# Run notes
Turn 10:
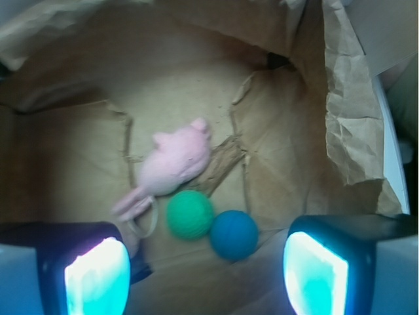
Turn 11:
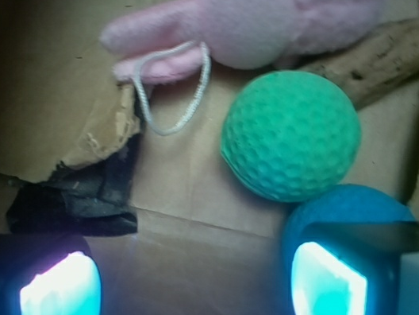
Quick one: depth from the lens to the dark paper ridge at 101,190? About 9.0 cm.
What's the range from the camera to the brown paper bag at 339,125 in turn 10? Its depth is about 11.3 cm.
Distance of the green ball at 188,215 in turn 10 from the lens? 16.5 cm.
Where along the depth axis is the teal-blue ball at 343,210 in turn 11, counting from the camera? Somewhere near 8.0 cm.
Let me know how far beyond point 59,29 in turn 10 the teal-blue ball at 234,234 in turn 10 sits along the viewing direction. Looks like 4.2 cm.
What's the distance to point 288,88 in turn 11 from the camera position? Maybe 7.3 cm.
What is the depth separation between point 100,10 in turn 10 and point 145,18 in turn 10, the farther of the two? Something like 2.3 cm.
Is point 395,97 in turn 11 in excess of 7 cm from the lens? yep
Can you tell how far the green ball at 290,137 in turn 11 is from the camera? 7.1 cm, roughly.
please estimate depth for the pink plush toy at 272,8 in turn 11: That's 7.1 cm.
